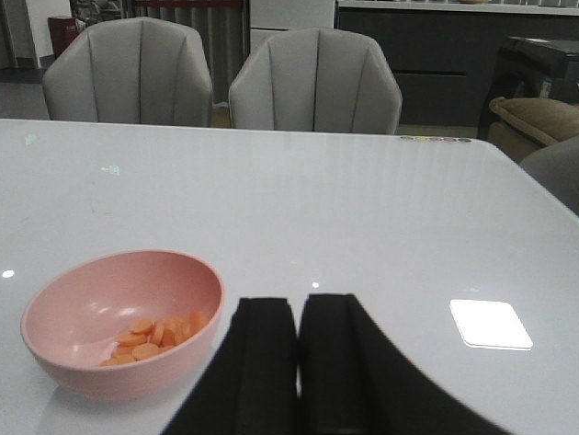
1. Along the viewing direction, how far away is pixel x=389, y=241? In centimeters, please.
From where the picture was taken, pixel x=389, y=241 is about 52.8 cm away.
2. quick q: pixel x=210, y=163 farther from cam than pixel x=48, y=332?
yes
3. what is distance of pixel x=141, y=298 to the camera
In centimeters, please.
Measured from the camera, pixel x=141, y=298 is 38.4 cm away.
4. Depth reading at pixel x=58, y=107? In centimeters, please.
Seen from the camera, pixel x=58, y=107 lies at a depth of 126.9 cm.
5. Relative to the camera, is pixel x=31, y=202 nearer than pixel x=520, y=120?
yes
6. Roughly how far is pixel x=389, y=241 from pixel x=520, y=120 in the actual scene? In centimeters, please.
The Euclidean distance from pixel x=389, y=241 to pixel x=520, y=120 measures 113.4 cm.
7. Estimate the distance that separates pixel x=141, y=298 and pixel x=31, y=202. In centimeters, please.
The estimated distance from pixel x=31, y=202 to pixel x=141, y=298 is 30.3 cm.
